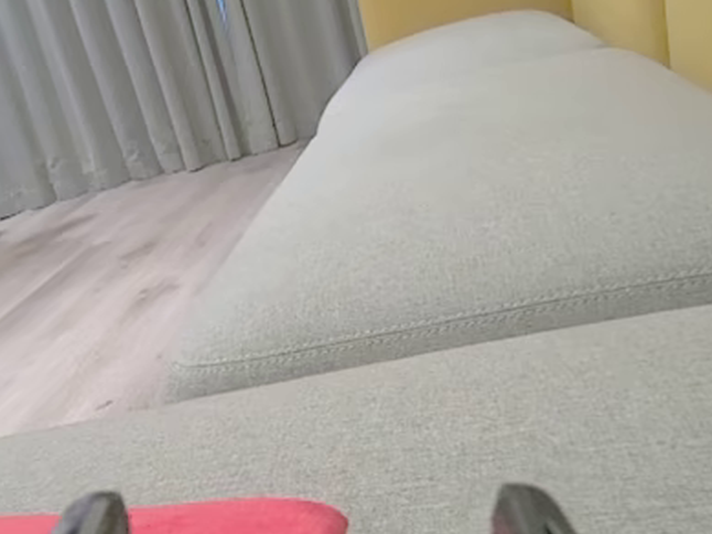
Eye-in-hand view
Tell me the distance between the spot at (57, 379) and the spot at (458, 2). Use feet.
Approx. 5.3 feet
Can you tell if the spot at (469, 315) is closer to the camera than the spot at (458, 2)? Return a boolean.
True
Quick one: depth of the spot at (573, 66) in feet?
Approx. 4.5 feet
